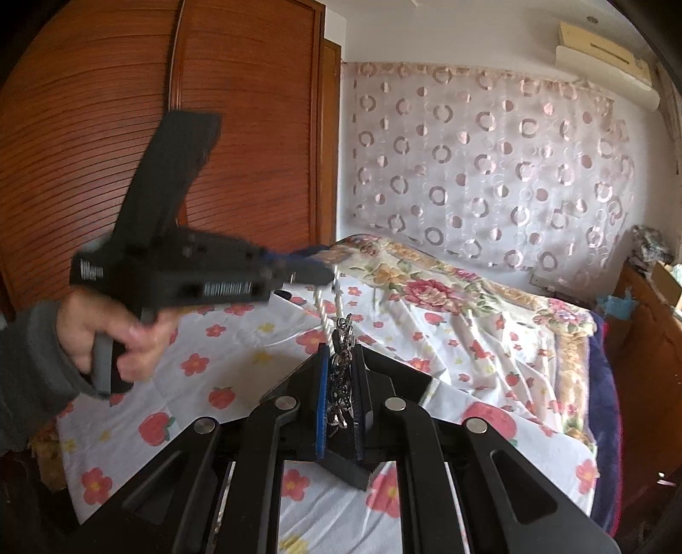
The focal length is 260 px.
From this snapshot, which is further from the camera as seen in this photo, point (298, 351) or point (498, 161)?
point (498, 161)

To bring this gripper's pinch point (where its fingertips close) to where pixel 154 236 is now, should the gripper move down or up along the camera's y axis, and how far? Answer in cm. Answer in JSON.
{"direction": "up", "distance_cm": 6.2}

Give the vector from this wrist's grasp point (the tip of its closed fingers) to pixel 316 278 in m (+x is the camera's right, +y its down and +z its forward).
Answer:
(-0.018, -0.043, 0.067)

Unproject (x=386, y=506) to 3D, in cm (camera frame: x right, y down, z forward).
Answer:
(4.3, 20.2, 17.7)

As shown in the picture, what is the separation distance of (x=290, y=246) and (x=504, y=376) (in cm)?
107.3

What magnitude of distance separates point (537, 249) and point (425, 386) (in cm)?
184.7

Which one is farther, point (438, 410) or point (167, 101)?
point (167, 101)

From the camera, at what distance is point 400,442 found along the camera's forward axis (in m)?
0.066

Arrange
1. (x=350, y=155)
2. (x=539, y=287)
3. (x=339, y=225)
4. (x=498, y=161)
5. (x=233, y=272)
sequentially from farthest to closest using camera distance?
(x=339, y=225) → (x=350, y=155) → (x=539, y=287) → (x=498, y=161) → (x=233, y=272)

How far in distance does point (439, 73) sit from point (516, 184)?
3.243 feet

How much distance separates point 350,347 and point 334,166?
7.403 ft

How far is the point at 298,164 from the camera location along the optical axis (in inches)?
44.52

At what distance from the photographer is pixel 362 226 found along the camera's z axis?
2288mm

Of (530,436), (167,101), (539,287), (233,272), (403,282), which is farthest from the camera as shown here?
(539,287)

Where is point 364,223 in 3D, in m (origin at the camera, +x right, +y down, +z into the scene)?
(0.221, -0.565, 2.263)

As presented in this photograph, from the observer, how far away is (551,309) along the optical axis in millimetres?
889

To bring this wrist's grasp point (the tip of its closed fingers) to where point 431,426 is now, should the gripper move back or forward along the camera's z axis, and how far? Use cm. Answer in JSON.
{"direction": "back", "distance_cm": 6.3}

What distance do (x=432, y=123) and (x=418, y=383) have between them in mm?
1937

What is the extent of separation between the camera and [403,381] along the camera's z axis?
0.267 m

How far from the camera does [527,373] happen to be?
23.94 inches

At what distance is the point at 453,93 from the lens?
1357 mm

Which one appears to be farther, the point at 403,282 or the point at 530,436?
the point at 403,282

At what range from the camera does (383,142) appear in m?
1.844

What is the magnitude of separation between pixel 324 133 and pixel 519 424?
4.585ft

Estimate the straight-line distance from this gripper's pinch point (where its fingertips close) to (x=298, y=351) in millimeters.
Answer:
251

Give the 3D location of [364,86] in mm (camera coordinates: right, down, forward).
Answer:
(207, -1657, 1689)

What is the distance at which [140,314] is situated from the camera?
10.8cm
